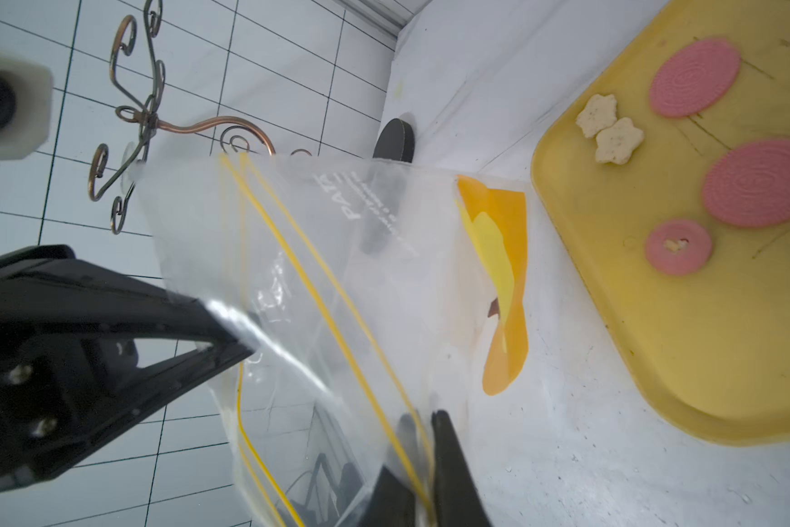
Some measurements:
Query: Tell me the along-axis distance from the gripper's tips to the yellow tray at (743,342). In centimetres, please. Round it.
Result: 6 centimetres
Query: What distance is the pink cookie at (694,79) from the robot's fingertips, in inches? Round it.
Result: 10 inches
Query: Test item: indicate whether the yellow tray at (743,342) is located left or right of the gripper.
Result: right
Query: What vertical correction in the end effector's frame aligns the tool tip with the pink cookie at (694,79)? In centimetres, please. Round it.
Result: up by 9 centimetres
